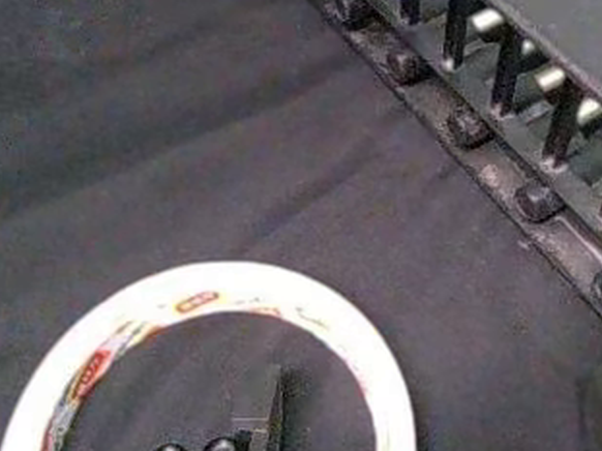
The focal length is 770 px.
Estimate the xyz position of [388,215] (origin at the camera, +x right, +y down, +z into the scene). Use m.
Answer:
(0.025, -0.003, 0.217)

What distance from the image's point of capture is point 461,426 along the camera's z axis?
0.18m

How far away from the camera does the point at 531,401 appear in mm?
183

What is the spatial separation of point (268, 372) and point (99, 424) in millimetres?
43

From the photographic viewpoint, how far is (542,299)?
0.20 metres

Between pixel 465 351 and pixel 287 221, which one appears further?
pixel 287 221

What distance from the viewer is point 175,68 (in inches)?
10.18

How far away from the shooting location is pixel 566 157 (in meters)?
0.19

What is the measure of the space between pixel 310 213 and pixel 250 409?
66mm

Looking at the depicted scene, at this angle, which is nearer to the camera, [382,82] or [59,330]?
[59,330]

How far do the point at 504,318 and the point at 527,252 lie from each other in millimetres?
22

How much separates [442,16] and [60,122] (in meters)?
0.12

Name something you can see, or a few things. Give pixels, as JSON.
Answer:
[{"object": "tape", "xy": [202, 442]}]

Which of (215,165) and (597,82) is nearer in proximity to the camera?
(597,82)

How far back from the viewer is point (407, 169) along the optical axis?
22.5cm

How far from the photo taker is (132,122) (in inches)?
9.70

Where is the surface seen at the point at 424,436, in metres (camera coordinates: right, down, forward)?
(0.029, 0.050, 0.182)

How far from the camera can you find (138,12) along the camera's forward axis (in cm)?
27.7
